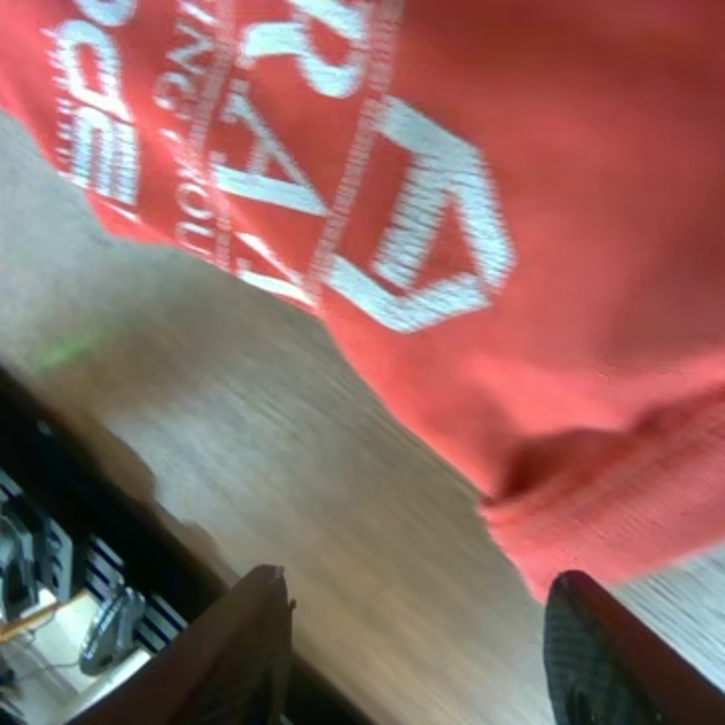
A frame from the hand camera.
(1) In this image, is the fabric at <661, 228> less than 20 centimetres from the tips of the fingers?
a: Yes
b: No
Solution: a: Yes
